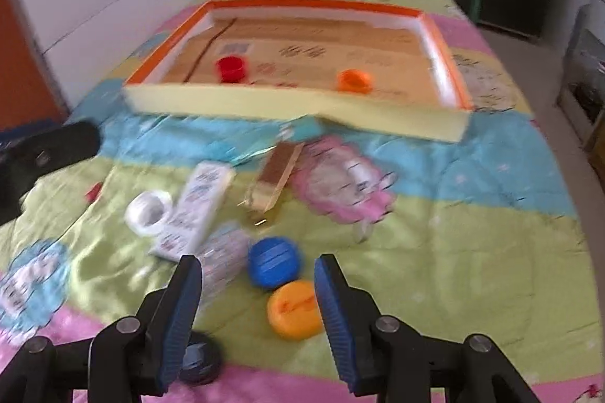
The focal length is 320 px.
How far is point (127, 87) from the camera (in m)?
0.273
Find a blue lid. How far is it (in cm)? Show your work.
Location: (274, 262)
Opposite edges: (247, 263), (301, 263)
Size in the image = 301 − 247 = 54 px
Physical size ≈ 3.0 cm
Depth = focal length × physical size ÷ size in the image = 320 × 3.0 ÷ 54 = 17.8 cm
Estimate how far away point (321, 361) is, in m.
0.144
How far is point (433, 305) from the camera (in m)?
0.153
